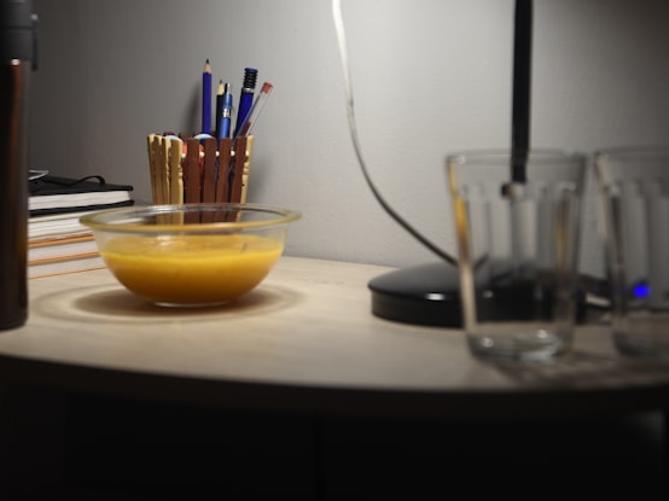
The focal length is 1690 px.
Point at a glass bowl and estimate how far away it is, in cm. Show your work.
Position in the image: (190, 248)
Edges: (98, 250), (284, 248)
Size in the image = √((284 − 98)² + (250 − 248)²) = 186 px
Real size ≈ 12.2 cm
Depth = focal length × real size / size in the image = 1690 × 12.2 / 186 = 110.8 cm
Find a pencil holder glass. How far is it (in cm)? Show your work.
Position in the image: (199, 169)
Edges: (147, 167), (251, 169)
Size in the image = √((251 − 147)² + (169 − 167)²) = 104 px
Real size ≈ 7.9 cm
Depth = focal length × real size / size in the image = 1690 × 7.9 / 104 = 128.4 cm
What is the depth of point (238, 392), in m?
0.922
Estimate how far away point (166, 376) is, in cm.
93.7
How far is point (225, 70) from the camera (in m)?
1.386
